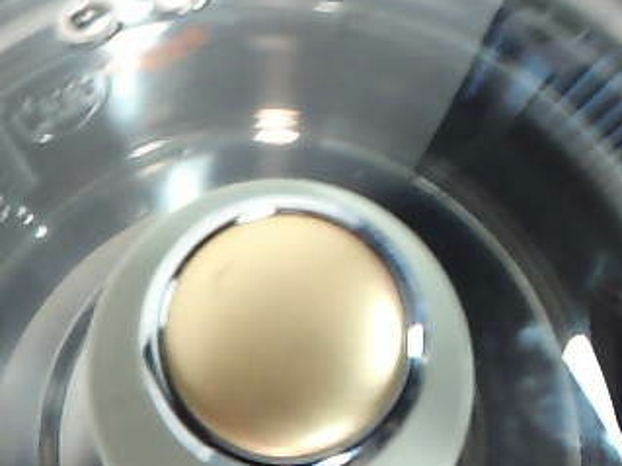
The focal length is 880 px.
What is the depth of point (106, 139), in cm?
24.9
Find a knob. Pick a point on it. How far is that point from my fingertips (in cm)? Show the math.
Where the fingertips would meet: at (294, 314), depth: about 13.3 cm
Knob: at (281, 340), depth: about 13.9 cm
Ahead = object depth - fingertip depth = 13.9 - 13.3 = 0.6 cm
Right of the fingertips: about -0.2 cm
Down from the fingertips: about 0.5 cm
Straight-line distance = sqrt(ahead^2 + right^2 + down^2) = sqrt(0.6^2 + (-0.2)^2 + 0.5^2) = 0.8 cm
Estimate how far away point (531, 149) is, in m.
0.25
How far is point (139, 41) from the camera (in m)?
0.23
